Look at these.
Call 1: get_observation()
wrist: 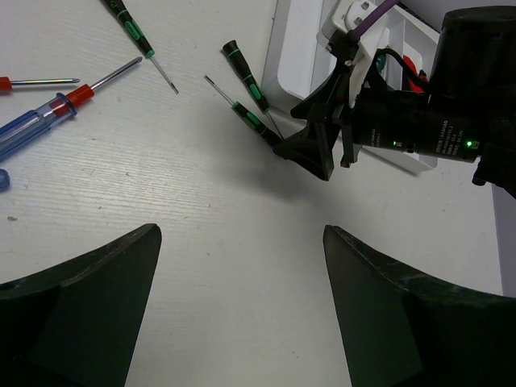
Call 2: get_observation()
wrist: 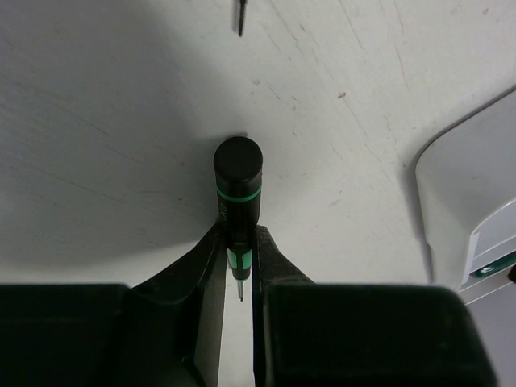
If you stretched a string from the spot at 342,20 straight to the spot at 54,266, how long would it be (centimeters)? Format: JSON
{"result_cm": 14.0}
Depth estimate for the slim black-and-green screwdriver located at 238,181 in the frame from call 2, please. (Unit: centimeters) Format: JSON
{"result_cm": 10.1}
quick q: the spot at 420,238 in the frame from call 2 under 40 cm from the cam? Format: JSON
{"result": true}
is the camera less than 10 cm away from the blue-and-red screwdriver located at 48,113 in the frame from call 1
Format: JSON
{"result": false}
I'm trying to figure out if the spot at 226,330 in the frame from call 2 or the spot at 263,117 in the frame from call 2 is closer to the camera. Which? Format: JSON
{"result": "spot at 263,117 in the frame from call 2"}
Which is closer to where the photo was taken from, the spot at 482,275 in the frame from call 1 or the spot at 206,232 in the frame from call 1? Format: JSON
{"result": "spot at 206,232 in the frame from call 1"}
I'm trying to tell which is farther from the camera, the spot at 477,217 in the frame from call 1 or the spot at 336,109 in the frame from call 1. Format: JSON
{"result": "spot at 477,217 in the frame from call 1"}
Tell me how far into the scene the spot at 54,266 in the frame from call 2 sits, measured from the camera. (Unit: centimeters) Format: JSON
{"result_cm": 13.0}
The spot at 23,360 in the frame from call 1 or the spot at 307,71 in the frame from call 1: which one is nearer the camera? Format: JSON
{"result": "spot at 23,360 in the frame from call 1"}
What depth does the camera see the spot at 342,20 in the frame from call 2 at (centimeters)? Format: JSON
{"result_cm": 9.0}
